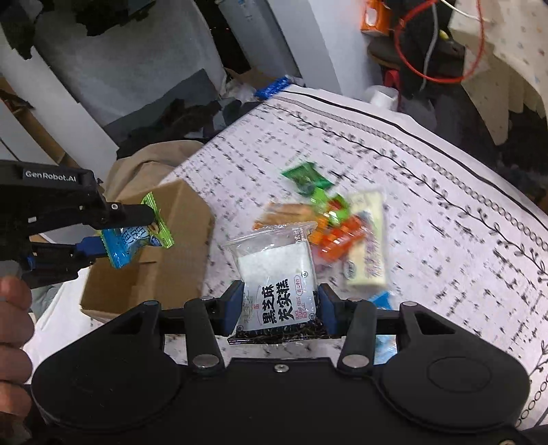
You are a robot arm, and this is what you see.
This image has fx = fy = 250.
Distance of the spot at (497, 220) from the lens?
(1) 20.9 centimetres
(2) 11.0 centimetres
1
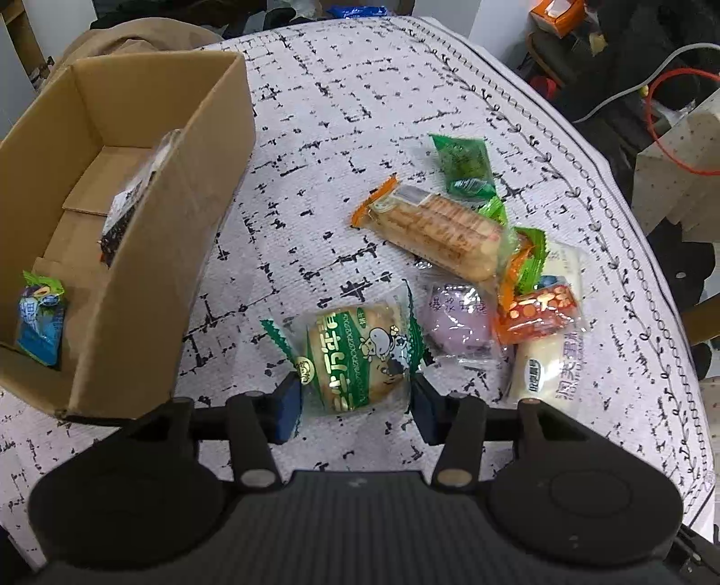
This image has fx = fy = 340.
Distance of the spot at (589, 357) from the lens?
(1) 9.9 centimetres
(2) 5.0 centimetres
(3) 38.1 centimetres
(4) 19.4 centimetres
4
